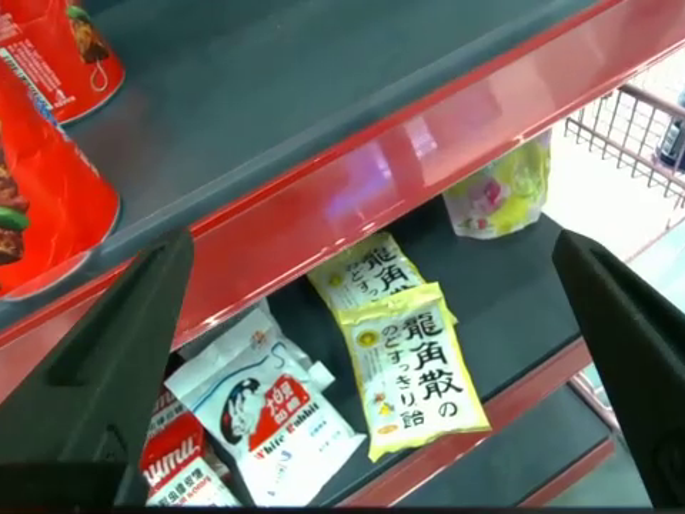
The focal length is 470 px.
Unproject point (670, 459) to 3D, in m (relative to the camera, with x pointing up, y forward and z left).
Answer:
(-0.036, 0.082, -0.058)

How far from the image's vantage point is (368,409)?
52.4 cm

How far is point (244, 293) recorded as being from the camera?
0.643ft

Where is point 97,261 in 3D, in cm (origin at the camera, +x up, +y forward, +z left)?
(-0.2, 17.6, 9.2)

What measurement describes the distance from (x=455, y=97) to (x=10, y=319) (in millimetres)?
193

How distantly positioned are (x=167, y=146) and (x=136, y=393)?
0.15 m

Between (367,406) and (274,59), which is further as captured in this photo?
(367,406)

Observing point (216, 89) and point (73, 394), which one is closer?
point (73, 394)

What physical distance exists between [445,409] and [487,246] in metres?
0.25

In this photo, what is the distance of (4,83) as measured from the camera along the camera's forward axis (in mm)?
150

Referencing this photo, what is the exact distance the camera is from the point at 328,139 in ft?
0.61

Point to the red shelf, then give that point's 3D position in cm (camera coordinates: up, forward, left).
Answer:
(357, 170), at (3.5, 19.4, -0.6)

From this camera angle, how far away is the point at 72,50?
247 millimetres

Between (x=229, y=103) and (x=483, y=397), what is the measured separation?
1.433 feet

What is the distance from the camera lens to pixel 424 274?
0.64 m

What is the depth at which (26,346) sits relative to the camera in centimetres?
17.3

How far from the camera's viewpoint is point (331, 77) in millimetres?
214

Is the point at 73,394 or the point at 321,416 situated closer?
the point at 73,394
